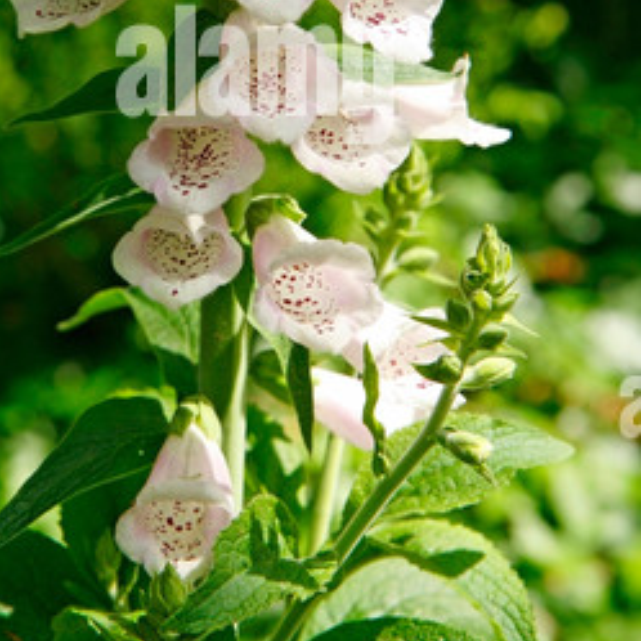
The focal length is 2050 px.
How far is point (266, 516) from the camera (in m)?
0.567
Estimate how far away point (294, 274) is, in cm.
58.1
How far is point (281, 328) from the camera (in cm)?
56.9
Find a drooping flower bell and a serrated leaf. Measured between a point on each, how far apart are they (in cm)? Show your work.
Drooping flower bell: at (181, 503), depth ≈ 59.3 cm
Serrated leaf: at (78, 469), depth ≈ 58.3 cm
Gap across the image ≈ 3.1 cm
Depth gap = 59.3 - 58.3 = 1.0 cm
Distance = sqrt(gap across the image^2 + depth gap^2) = sqrt(3.1^2 + 1.0^2) = 3.3 cm
